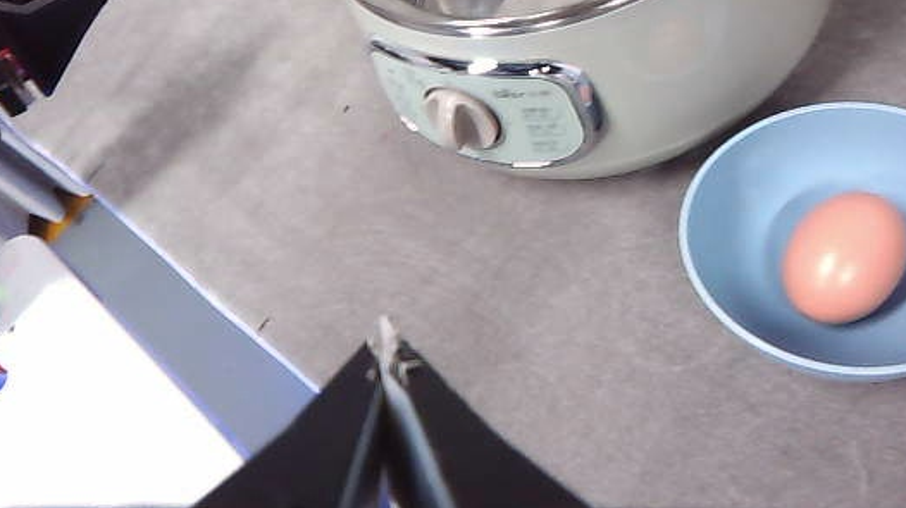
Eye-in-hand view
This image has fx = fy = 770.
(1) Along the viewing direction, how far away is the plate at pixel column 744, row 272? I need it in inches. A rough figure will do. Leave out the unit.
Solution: 14
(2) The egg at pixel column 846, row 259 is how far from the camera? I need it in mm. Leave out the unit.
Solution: 318
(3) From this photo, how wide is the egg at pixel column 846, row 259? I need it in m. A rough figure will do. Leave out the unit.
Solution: 0.06
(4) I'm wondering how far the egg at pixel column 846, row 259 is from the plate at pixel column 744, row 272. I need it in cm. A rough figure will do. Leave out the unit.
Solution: 4
